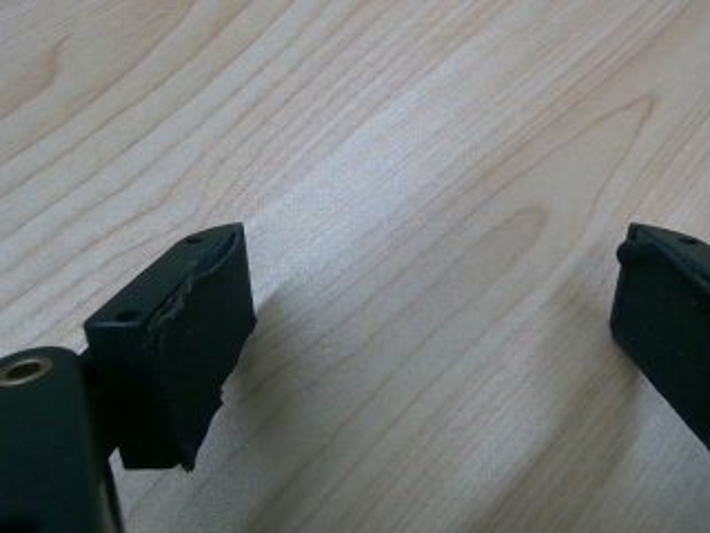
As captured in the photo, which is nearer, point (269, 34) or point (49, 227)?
point (49, 227)

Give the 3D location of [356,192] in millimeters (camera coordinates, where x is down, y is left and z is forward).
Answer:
(-18, -1, 117)

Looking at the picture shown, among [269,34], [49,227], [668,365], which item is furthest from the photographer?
[269,34]

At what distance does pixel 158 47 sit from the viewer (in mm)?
141

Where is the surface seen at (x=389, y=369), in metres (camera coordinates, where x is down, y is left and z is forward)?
(0.021, -0.007, 0.099)

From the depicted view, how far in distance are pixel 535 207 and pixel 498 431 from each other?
52mm

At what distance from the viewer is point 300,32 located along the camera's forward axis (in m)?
0.140

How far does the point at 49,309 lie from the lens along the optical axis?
4.35 inches

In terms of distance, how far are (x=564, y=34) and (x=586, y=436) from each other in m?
0.110

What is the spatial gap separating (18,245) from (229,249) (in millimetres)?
63

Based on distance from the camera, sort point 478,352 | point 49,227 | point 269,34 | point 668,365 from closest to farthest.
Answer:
1. point 668,365
2. point 478,352
3. point 49,227
4. point 269,34

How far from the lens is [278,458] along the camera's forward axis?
0.308 ft

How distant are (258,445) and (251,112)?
83 millimetres

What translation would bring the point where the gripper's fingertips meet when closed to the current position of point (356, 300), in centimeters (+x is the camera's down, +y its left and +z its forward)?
(0.5, 2.0, -0.5)

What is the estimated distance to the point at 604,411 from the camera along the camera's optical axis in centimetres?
9.1

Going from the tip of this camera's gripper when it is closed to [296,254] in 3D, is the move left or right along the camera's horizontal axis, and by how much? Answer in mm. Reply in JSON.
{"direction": "left", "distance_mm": 33}

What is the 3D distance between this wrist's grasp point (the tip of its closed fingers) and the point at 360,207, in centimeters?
2.5

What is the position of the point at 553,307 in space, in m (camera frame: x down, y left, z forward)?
(0.009, -0.043, 0.101)

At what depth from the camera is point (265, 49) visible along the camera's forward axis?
13.8 cm

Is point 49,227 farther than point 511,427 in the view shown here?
Yes

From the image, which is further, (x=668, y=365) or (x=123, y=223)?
(x=123, y=223)

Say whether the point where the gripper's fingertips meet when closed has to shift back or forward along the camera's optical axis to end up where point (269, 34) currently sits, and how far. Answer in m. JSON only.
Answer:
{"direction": "forward", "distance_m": 0.031}

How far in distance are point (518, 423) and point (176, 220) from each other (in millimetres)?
88

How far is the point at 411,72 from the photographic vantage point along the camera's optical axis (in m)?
0.131

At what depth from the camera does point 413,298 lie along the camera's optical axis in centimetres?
10.4

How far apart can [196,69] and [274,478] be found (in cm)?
10.8

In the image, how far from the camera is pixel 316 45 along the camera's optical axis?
0.451ft
